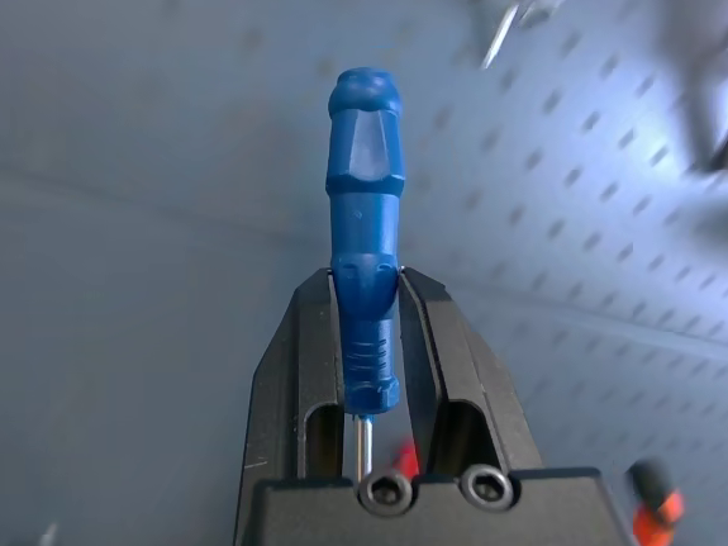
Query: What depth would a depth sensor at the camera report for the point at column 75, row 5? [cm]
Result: 12.6 cm
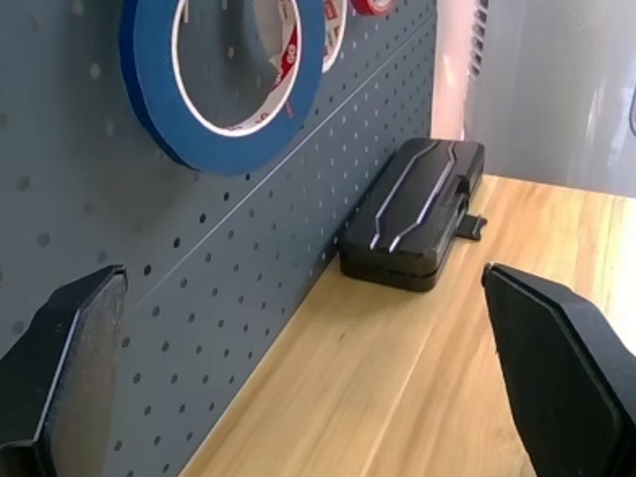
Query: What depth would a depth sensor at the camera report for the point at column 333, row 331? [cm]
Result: 47.1 cm
